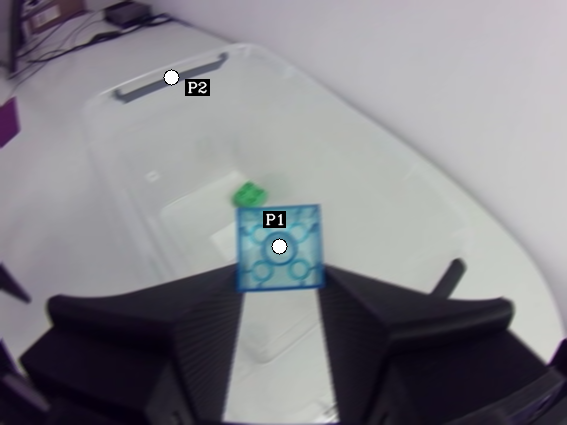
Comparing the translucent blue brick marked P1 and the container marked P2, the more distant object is the container.
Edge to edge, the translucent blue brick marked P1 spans 3.2 cm.
